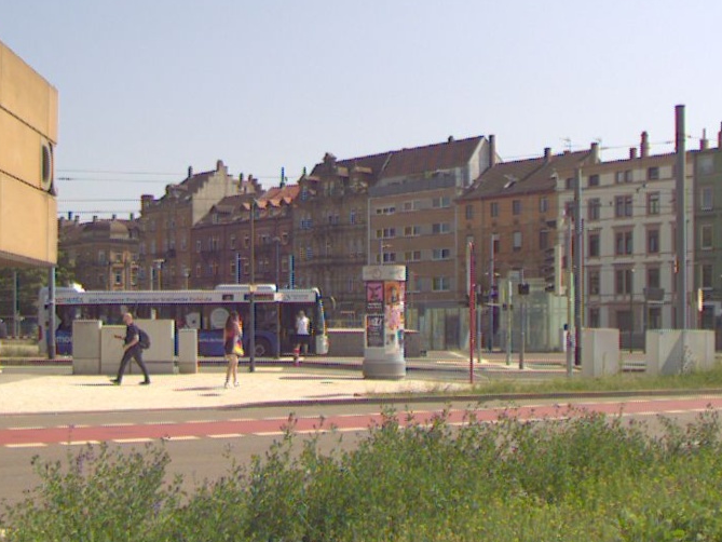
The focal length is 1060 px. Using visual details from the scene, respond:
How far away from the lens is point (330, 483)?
5855 mm

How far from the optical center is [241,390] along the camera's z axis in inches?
802

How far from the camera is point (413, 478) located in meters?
5.73

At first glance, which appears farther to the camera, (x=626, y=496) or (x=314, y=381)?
(x=314, y=381)

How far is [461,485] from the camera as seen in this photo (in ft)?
20.0

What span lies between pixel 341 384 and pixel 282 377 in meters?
2.83

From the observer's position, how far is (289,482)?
599cm

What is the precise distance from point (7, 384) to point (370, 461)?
1619 cm

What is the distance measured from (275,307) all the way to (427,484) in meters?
37.9

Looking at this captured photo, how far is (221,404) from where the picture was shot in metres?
17.5

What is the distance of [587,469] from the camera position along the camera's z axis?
725 cm

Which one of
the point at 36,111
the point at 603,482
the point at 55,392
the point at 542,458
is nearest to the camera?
the point at 603,482

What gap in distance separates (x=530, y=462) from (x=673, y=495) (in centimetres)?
113

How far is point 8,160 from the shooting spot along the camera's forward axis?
24.7m

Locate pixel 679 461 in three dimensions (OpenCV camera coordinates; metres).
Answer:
(2.19, 1.28, 7.68)

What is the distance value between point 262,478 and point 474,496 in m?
1.48

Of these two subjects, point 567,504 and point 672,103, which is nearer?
point 567,504

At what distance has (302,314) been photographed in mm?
43130

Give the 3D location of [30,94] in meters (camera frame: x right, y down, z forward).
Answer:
(-8.55, -4.39, 26.80)

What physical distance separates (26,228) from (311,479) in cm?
2258

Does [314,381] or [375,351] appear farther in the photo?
[375,351]

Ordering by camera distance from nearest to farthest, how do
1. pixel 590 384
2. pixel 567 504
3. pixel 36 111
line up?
pixel 567 504 → pixel 590 384 → pixel 36 111

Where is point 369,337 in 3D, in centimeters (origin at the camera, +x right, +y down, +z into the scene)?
(15, 165, 2742)
